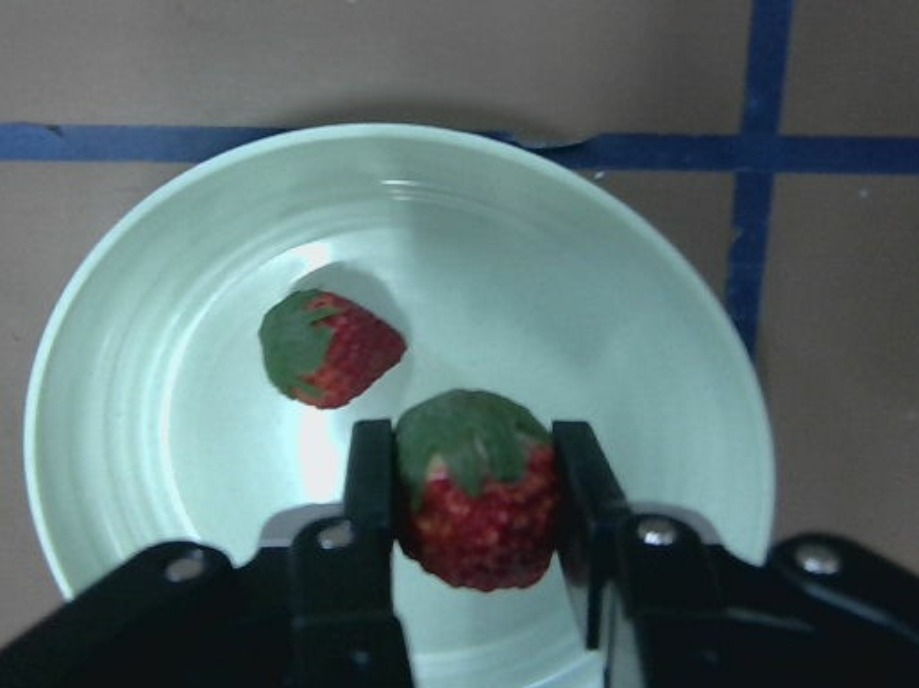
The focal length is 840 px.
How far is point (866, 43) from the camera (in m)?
0.21
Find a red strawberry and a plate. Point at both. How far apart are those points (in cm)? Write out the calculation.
Red strawberry: at (326, 347), depth ≈ 20.4 cm
Plate: at (526, 288), depth ≈ 22.1 cm
Difference across the image ≈ 5.3 cm
Depth difference = 22.1 - 20.4 = 1.7 cm
Distance = sqrt(difference across the image^2 + depth difference^2) = sqrt(5.3^2 + 1.7^2) = 5.6 cm
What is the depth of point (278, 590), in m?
0.10
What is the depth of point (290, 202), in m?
0.21
